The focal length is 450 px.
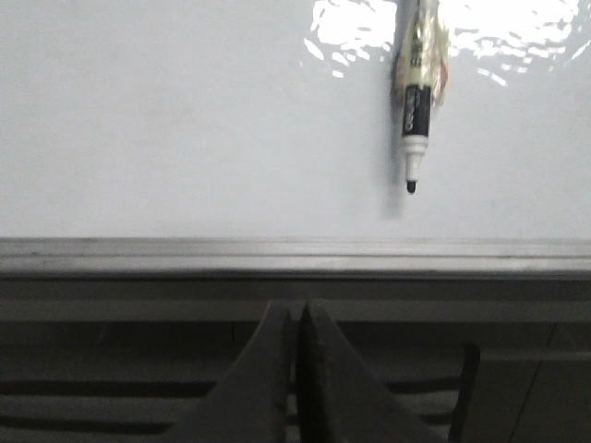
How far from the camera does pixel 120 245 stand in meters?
0.259

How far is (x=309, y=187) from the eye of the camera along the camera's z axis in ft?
0.864

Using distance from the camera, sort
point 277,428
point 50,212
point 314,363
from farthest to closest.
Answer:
point 50,212 > point 314,363 > point 277,428

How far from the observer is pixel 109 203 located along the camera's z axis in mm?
260

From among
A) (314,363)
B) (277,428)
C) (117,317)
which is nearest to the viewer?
(277,428)

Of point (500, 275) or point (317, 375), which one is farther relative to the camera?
point (500, 275)

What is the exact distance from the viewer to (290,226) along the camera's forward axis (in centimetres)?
26.3

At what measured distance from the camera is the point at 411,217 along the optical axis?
0.868 ft

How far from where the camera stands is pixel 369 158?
0.266 meters

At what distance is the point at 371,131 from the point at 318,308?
0.178m

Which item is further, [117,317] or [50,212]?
[117,317]

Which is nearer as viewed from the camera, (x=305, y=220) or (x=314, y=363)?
(x=314, y=363)

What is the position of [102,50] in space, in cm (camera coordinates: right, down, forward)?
(-11.2, -8.8, 26.6)

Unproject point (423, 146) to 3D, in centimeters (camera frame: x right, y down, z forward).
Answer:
(6.7, -3.0, 24.0)

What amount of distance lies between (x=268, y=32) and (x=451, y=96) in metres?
0.114

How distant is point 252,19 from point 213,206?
0.112m

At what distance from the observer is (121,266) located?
0.259 metres

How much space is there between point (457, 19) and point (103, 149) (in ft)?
0.724

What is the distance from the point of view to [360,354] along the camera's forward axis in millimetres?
355

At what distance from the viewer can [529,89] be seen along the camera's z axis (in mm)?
272

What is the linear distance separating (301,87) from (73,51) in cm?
13.3

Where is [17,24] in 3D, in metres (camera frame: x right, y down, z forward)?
(-0.161, -0.103, 0.265)

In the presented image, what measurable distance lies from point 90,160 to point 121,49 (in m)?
0.067
